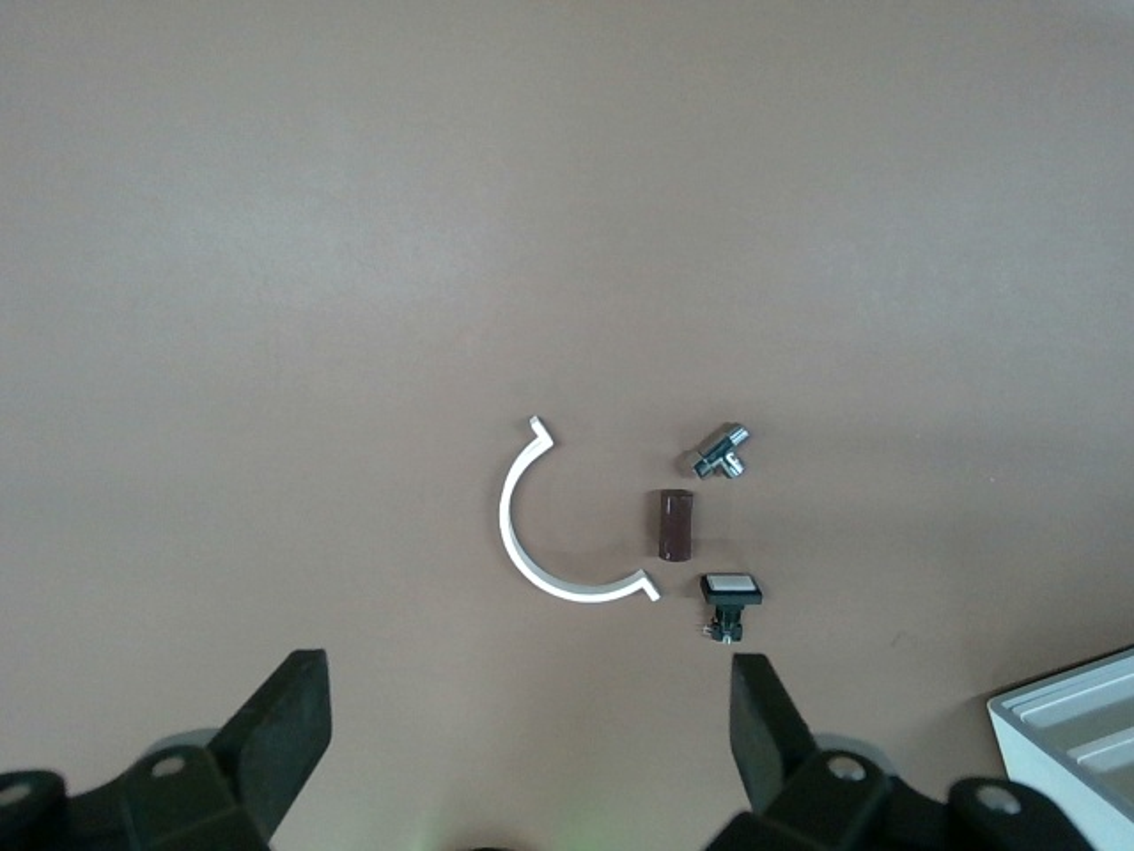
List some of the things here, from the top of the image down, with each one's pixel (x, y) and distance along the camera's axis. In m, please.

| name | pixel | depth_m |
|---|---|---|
| dark brown cylinder | [675, 506] | 0.615 |
| white curved plastic part | [601, 593] | 0.630 |
| white plastic tray | [1069, 736] | 0.643 |

